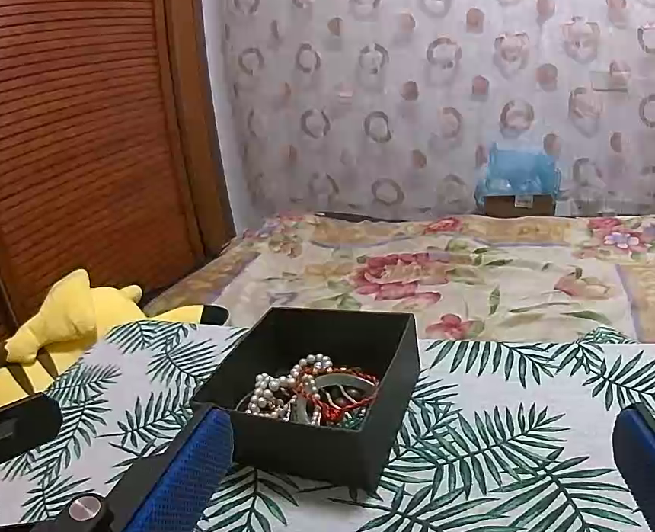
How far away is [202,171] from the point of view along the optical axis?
5.008ft

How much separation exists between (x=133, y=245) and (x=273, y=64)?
134.8 cm

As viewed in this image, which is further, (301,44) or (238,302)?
(301,44)

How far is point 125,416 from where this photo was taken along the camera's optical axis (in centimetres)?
39.3

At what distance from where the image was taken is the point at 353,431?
0.252 m

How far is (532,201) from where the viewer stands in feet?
5.940

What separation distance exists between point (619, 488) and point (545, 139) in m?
1.969

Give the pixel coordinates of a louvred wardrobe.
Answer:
(7, 70)

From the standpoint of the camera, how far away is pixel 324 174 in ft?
7.665

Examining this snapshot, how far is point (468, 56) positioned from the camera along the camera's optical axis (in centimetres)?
186.8

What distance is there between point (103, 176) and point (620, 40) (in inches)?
78.73

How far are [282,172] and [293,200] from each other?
15.8 centimetres

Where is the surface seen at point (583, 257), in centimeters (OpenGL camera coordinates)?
(67.9, 2.7, -112.4)

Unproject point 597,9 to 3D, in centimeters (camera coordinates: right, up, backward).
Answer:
(108.9, 112.6, -154.2)

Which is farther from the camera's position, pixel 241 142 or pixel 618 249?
pixel 241 142

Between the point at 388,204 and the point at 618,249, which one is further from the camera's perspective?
the point at 388,204

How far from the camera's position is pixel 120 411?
401mm

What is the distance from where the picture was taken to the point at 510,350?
0.375m
